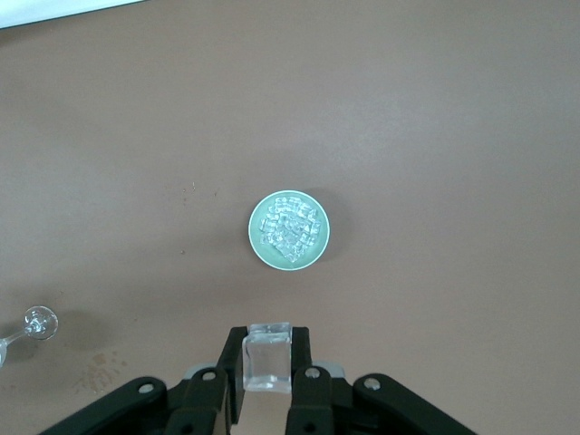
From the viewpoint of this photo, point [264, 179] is 62.4 centimetres away.
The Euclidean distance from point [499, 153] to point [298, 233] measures 37.2 centimetres.
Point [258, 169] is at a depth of 62.2 centimetres.
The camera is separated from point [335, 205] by 62.2 centimetres.
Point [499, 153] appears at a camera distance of 59.7 centimetres.
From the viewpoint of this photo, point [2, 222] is 65.7 centimetres away.
